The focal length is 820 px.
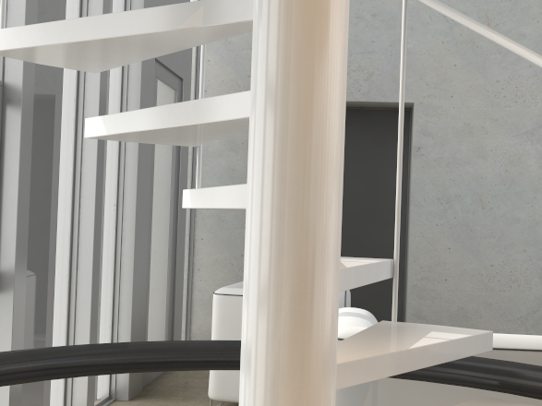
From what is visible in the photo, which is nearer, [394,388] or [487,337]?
[487,337]

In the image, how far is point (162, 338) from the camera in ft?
18.9

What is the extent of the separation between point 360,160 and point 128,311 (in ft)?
9.58

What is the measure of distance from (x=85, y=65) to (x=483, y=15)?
4958 millimetres

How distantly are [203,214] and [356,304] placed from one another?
1.53 metres

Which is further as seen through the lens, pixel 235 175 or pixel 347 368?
pixel 235 175

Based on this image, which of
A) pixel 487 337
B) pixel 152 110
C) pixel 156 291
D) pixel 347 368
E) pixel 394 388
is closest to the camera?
pixel 347 368

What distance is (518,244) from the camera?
21.6 ft

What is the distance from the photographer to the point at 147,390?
5.17 metres

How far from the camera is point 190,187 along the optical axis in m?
6.86

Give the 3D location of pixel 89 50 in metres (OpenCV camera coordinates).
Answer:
(-0.47, -0.40, 2.15)

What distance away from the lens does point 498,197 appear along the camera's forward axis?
260 inches

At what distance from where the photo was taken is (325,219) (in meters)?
1.63

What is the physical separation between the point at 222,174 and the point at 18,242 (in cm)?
366

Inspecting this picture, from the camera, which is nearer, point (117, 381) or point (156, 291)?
point (117, 381)

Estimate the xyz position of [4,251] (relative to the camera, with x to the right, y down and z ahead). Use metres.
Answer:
(-1.05, 0.19, 3.26)

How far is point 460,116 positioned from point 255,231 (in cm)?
530

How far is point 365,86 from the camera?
675 centimetres

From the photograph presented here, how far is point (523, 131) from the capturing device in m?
6.58

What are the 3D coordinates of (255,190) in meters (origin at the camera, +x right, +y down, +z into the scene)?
(-0.03, -0.03, 1.65)

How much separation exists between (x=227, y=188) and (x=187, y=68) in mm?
4152

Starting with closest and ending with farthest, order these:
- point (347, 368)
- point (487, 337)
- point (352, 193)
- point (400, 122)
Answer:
point (347, 368) < point (487, 337) < point (400, 122) < point (352, 193)

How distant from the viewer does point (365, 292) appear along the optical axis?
23.1 ft
